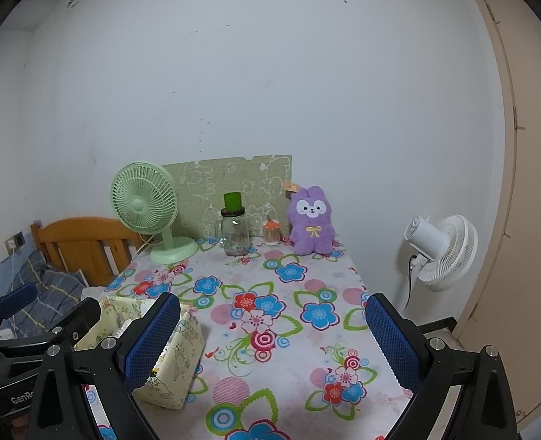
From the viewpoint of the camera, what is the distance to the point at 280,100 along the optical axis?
65.8cm

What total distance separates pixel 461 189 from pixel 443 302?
0.656m

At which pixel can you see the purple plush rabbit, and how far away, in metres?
(310, 220), 0.666 metres

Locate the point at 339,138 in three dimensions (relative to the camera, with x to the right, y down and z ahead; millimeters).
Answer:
(229, -273, 695)

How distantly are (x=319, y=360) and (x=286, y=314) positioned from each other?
0.439 ft

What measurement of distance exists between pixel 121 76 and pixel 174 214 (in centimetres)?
62.3

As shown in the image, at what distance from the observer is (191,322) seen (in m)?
0.318

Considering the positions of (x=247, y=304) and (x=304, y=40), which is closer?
(x=247, y=304)

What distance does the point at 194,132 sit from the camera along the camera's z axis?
0.698 metres

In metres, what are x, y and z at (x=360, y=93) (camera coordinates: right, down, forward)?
(0.299, -0.429, 0.636)

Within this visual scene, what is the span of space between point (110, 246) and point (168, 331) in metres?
0.988

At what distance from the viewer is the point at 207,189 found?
76.7 centimetres

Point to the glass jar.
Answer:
[233, 231]

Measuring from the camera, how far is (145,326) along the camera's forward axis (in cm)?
7.6

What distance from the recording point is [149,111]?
0.665 meters

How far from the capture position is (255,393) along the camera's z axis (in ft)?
0.884

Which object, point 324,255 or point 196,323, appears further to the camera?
point 324,255

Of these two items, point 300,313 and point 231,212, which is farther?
point 231,212

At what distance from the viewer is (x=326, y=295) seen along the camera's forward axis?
487 millimetres
